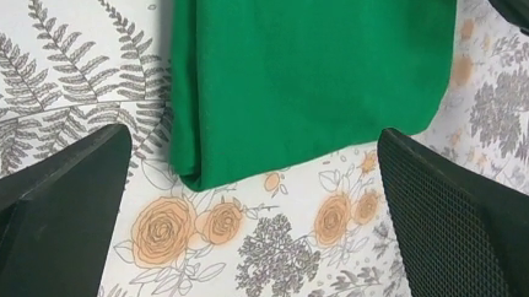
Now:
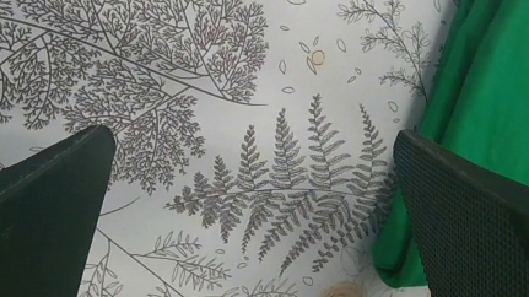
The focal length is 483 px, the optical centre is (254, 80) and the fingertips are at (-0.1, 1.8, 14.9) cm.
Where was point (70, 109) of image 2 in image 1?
out of view
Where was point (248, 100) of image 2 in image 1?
out of view
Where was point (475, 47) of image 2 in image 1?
out of view
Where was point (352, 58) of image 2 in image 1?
out of view
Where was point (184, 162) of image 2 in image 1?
out of view
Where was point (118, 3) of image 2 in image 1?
out of view
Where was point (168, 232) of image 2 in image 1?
out of view
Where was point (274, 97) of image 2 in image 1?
out of view
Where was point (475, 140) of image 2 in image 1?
[234, 7]
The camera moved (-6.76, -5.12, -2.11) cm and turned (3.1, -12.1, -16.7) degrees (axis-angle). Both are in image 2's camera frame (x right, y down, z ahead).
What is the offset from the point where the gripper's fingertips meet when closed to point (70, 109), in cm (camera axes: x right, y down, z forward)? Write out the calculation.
Same point in image 1: out of view, so can't triangulate
Depth ~ 19.2 cm
Right of the camera = (x - centre x) * depth / focal length = (70 - 254) * 19.2 / 483 = -7.3 cm
Down from the camera = (y - centre y) * depth / focal length = (109 - 80) * 19.2 / 483 = 1.2 cm
From the fingertips = (right, down, depth) - fingertips = (-7.3, 1.2, 19.2) - (-0.1, 1.8, 14.9) = (-7.2, -0.6, 4.3) cm
If I closed now, would that point be between the fingertips? no
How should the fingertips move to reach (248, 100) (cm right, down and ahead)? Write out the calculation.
Same point in image 1: out of view, so can't triangulate
Depth ~ 22.4 cm
Right of the camera = (x - centre x) * depth / focal length = (248 - 254) * 22.4 / 483 = -0.3 cm
Down from the camera = (y - centre y) * depth / focal length = (100 - 80) * 22.4 / 483 = 0.9 cm
From the fingertips = (right, down, depth) - fingertips = (-0.3, 0.9, 22.4) - (-0.1, 1.8, 14.9) = (-0.2, -0.9, 7.5) cm
If I closed now, would that point be between the fingertips? no
